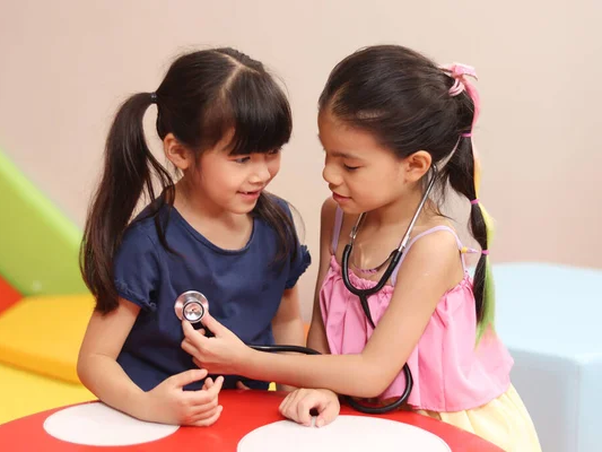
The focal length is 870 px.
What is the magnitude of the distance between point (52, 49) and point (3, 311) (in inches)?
29.2

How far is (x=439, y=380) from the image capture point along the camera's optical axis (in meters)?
1.21

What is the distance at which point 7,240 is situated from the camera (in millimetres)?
2483

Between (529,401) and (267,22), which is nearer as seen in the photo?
(529,401)

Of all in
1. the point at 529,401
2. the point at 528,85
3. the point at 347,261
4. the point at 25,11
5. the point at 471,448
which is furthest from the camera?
the point at 528,85

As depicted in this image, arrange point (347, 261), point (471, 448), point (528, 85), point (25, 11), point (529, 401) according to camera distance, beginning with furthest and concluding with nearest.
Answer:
1. point (528, 85)
2. point (25, 11)
3. point (529, 401)
4. point (347, 261)
5. point (471, 448)

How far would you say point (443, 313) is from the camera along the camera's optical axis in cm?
121

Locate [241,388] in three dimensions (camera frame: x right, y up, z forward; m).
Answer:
(-0.09, -0.24, 1.28)

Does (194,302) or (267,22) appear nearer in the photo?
(194,302)

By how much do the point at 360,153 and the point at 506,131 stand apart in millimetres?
1850

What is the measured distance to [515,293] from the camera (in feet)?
6.66

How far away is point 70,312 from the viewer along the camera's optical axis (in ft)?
7.69

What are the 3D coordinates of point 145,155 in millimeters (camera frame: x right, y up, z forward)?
(-218, 99, 1221)

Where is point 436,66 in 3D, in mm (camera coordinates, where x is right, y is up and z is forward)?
(190, 224, 1227)

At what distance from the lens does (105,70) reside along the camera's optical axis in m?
2.44

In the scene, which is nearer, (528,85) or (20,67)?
(20,67)

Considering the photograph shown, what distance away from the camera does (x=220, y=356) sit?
3.72 feet

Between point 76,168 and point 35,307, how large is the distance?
407mm

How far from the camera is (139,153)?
47.8 inches

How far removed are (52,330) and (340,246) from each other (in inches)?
44.8

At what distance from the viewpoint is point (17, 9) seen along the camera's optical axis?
2.40 metres

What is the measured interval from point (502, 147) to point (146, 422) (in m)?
2.09
